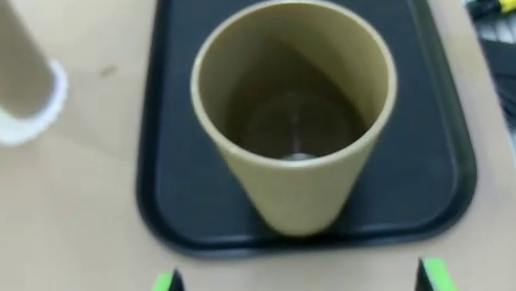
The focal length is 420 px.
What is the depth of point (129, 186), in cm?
32.8
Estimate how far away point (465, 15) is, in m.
0.377
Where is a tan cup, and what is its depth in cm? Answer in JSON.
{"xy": [295, 117], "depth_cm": 28.1}
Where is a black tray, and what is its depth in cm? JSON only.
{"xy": [439, 142], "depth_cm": 32.2}
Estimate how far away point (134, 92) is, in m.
0.367
